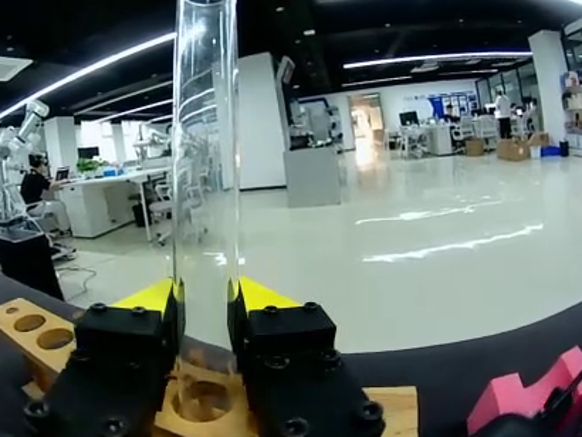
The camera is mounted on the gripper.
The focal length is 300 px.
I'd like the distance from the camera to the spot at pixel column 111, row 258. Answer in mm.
roughly 2467 mm

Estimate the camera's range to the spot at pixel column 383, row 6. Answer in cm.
roughly 335.5 cm

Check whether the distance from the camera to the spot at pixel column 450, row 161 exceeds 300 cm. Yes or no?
yes

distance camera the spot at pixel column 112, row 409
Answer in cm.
roughly 5.3 cm

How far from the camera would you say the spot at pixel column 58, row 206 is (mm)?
roughly 2836 mm

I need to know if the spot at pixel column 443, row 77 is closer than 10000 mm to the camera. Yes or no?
yes

